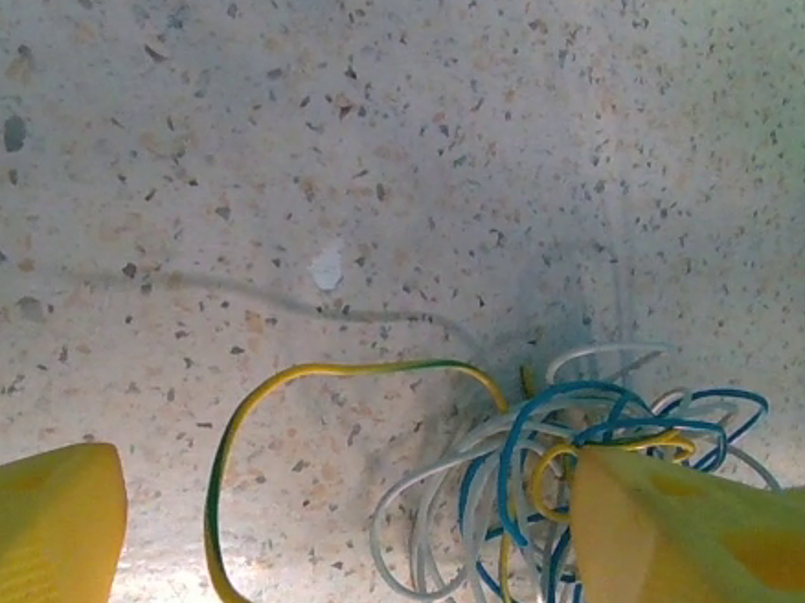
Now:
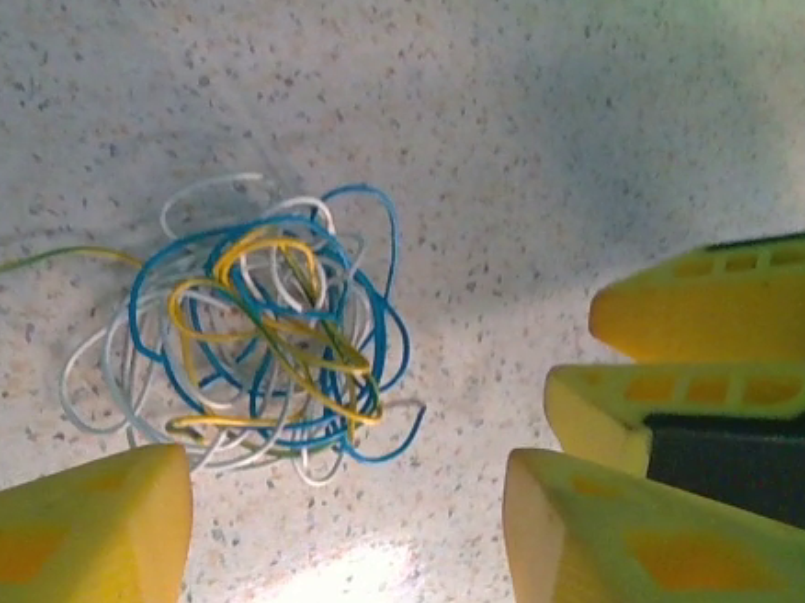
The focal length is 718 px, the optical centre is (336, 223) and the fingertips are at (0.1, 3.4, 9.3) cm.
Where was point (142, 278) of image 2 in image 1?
[516, 425]
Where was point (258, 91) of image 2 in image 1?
[638, 214]
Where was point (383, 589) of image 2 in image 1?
out of view
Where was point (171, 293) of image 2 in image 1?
[542, 454]
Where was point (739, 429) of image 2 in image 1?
out of view
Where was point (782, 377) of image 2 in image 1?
out of view
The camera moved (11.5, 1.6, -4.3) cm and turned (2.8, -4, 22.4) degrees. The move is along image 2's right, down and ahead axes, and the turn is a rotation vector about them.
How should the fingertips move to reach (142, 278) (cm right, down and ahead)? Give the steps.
Same point in image 1: (516, 425)
Lens distortion: small
Without the rotation = (516, 425) rotated by (-2.8, 4, -22.4) degrees = (645, 370)
Disparity in x = 645 - 142 = 503 px
Pixels from centre = 645 - 336 = 309 px
Depth = (focal length * move right - pixels from centre * move ahead) / disparity = (718 * 11.5 - 309 * (-4.3)) / 503 = (8257 - (-1328.7)) / 503 = 9585.7 / 503 = 19.1 cm
Right of the camera = (x - centre x) * depth / focal length = (142 - 336) * 19.1 / 718 = -5.2 cm
Down from the camera = (y - centre y) * depth / focal length = (278 - 223) * 19.1 / 718 = 1.5 cm
From the fingertips = (right, down, depth) - fingertips = (-5.2, 1.5, 19.1) - (0.1, 3.4, 9.3) = (-5.3, -1.9, 9.8) cm
If I closed now, would that point be between the fingertips? no
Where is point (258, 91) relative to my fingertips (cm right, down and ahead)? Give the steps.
Same point in image 1: (638, 214)
Lens distortion: small
Without the rotation = (638, 214) rotated by (-2.8, 4, -22.4) degrees = (676, 121)
Disparity in x = 676 - 258 = 418 px
Pixels from centre = 676 - 336 = 340 px
Depth = (focal length * move right - pixels from centre * move ahead) / disparity = (718 * 11.5 - 340 * (-4.3)) / 418 = (8257 - (-1462)) / 418 = 9719 / 418 = 23.3 cm
Right of the camera = (x - centre x) * depth / focal length = (258 - 336) * 23.3 / 718 = -2.5 cm
Down from the camera = (y - centre y) * depth / focal length = (91 - 223) * 23.3 / 718 = -4.3 cm
From the fingertips = (right, down, depth) - fingertips = (-2.5, -4.3, 23.3) - (0.1, 3.4, 9.3) = (-2.6, -7.7, 14.0) cm
If I closed now, would that point be between the fingertips? no
